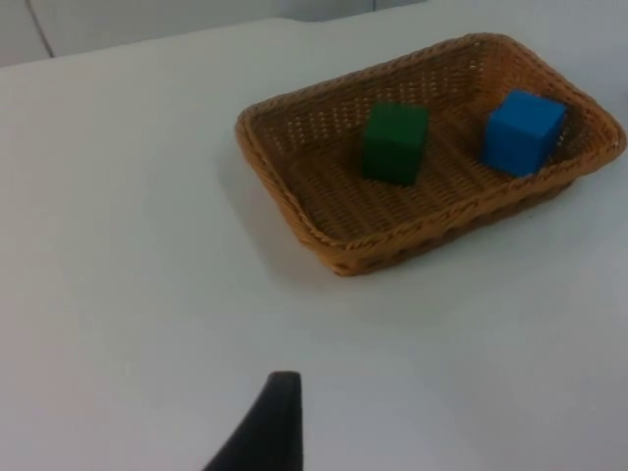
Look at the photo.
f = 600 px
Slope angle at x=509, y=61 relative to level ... 72°
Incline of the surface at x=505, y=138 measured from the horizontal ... 90°
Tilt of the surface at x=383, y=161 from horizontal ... 89°
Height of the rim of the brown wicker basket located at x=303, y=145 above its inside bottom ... 5.6cm
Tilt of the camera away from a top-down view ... 41°
